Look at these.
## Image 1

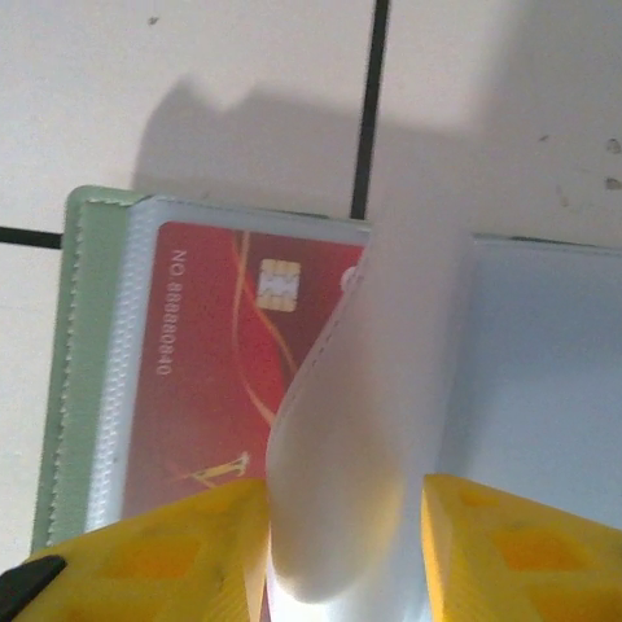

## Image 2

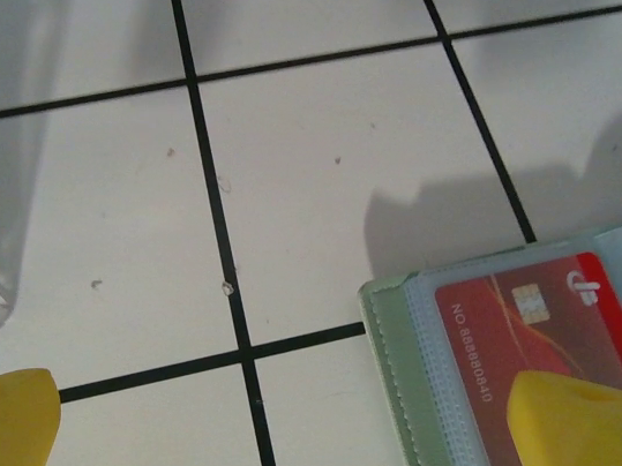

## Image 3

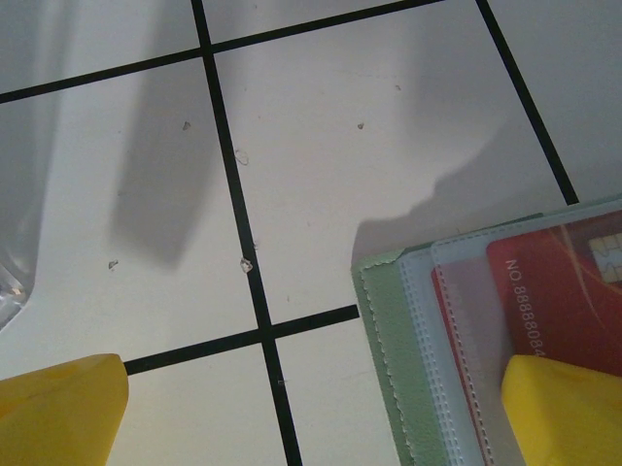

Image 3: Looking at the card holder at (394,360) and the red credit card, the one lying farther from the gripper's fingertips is the red credit card.
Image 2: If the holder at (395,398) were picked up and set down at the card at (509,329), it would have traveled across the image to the right.
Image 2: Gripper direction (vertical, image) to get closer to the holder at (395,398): down.
